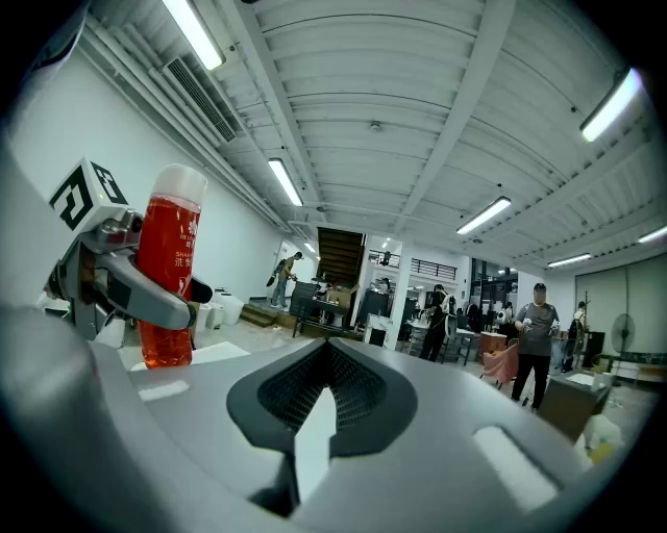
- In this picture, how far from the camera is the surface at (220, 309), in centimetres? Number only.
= 215.3
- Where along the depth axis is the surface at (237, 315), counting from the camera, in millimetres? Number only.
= 2602
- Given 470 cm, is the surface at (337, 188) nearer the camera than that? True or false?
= True.
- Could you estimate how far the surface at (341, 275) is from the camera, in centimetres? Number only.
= 487.4
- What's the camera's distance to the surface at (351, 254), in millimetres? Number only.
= 4611
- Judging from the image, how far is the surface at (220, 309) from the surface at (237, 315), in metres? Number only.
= 0.510
